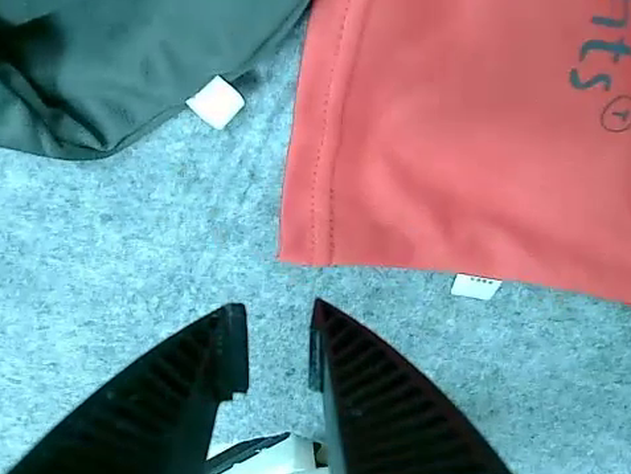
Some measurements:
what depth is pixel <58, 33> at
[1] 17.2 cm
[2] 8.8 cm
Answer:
[1]
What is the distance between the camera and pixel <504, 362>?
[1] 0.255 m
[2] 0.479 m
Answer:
[1]
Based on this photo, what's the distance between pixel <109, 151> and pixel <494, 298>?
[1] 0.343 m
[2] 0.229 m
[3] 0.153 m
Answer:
[3]
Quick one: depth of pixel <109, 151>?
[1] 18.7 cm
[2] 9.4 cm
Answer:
[1]
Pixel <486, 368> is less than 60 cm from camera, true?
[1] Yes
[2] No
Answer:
[1]
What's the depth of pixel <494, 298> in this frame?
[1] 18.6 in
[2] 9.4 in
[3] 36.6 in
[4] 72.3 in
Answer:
[2]
